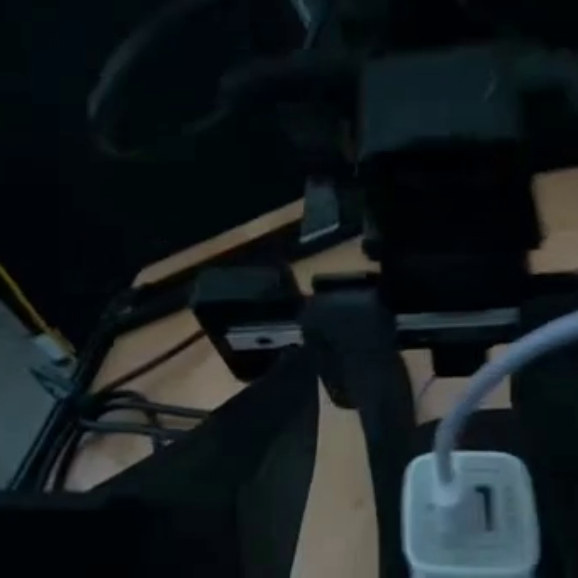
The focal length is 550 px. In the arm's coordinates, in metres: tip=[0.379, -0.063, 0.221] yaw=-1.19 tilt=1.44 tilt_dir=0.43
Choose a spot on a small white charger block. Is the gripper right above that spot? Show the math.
Small white charger block: pixel (477, 546)
Going straight down, the gripper lands at: (483, 528)
Error right in the picture ≈ -0.003 m
Error up in the picture ≈ -0.002 m
Picture right, in the arm's axes = (cos(yaw), sin(yaw)) = (cos(-1.19), sin(-1.19)) = (0.372, -0.928)
Picture up, in the arm's axes = (-sin(yaw), cos(yaw)) = (0.928, 0.372)
Move = error right * picture right + error up * picture up = -0.003 * (0.372, -0.928) + (-0.002) * (0.928, 0.372) = (-0.003, 0.002) m
Target = tip + move = (0.379, -0.063) + (-0.003, 0.002) = (0.376, -0.061) m
Length of the move = sqrt((-0.003)^2 + 0.002^2) = 0.004 m
Lined up (within 0.02 m)? 0.004 < 0.02, so yes
